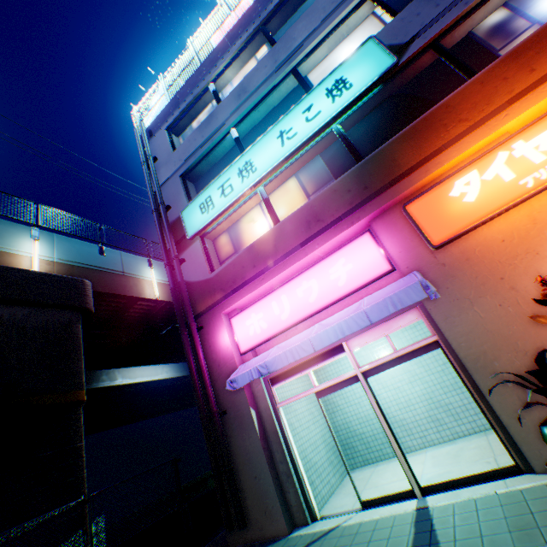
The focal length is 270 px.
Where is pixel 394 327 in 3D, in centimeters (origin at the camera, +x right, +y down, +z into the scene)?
(267, 120, 605)

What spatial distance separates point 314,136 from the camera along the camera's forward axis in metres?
7.66

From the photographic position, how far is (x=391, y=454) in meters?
8.07

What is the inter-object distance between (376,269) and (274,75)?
742cm

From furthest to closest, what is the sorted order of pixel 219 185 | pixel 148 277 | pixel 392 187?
pixel 148 277 → pixel 219 185 → pixel 392 187

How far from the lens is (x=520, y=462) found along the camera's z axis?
458cm

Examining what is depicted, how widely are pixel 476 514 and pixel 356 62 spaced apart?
9807 millimetres

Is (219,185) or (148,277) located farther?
(148,277)

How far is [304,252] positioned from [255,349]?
315cm

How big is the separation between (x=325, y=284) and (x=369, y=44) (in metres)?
6.48

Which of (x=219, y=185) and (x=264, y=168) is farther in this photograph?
(x=219, y=185)

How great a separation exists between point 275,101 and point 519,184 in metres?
7.70

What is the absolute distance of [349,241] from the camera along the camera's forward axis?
6.61 meters

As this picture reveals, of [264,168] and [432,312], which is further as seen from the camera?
[264,168]

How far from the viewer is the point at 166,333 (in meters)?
17.8

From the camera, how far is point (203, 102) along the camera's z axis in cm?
1162

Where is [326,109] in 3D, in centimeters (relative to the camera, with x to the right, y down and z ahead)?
(147, -451, 754)

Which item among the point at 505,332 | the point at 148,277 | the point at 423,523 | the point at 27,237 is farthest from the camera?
the point at 148,277

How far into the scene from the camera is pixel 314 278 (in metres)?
6.91

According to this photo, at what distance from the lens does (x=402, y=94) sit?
7273 millimetres

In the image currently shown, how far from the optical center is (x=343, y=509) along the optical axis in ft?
19.8

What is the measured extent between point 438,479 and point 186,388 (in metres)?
35.8

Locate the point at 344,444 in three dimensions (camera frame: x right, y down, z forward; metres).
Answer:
(2.27, 5.49, 8.80)
